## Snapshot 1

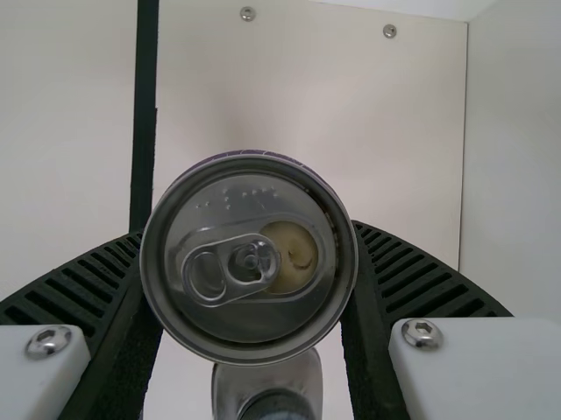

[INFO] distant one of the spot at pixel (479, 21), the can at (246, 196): spot at pixel (479, 21)
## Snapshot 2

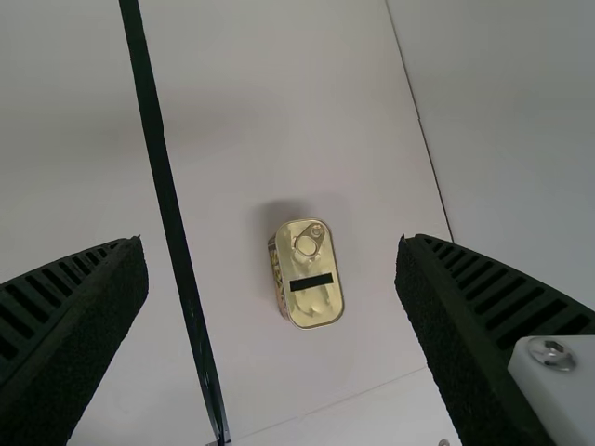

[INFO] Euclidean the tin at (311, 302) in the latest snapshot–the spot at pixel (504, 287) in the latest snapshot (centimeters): 27
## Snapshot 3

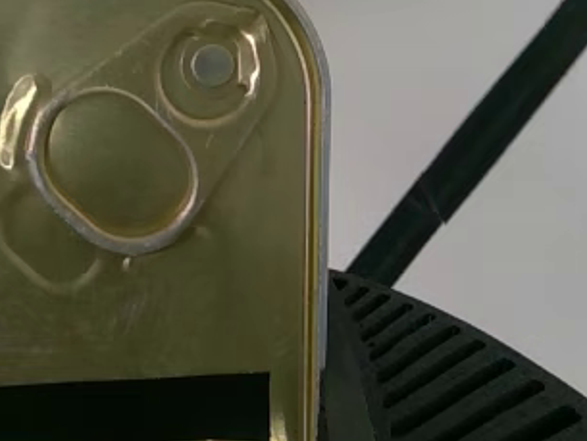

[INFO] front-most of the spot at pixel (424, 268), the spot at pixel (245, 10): spot at pixel (245, 10)
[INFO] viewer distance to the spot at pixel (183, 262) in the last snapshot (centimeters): 9
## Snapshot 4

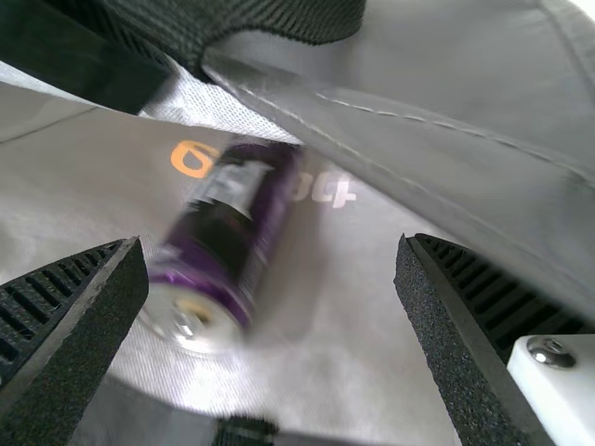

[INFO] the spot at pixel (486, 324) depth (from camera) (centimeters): 8
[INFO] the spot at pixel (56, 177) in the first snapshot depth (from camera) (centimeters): 29
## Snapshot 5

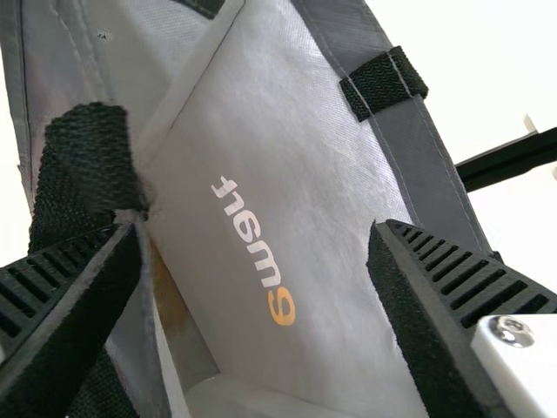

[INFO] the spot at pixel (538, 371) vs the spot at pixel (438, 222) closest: spot at pixel (538, 371)
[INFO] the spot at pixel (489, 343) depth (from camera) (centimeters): 6
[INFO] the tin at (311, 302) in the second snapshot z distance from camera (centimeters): 34
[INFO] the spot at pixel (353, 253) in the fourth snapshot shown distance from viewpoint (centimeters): 27
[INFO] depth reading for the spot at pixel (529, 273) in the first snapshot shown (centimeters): 28
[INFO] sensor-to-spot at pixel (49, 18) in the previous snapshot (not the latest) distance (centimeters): 10
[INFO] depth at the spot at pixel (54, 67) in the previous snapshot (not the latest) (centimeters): 11
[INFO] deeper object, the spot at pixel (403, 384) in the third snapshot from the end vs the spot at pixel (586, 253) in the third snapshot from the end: spot at pixel (586, 253) in the third snapshot from the end
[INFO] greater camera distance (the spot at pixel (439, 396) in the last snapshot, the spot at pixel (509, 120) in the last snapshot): spot at pixel (509, 120) in the last snapshot
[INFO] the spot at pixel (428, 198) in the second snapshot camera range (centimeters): 44
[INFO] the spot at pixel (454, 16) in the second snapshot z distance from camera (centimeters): 38
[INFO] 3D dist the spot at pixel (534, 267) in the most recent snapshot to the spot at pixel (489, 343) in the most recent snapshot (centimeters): 49
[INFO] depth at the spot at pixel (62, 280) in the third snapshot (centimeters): 9
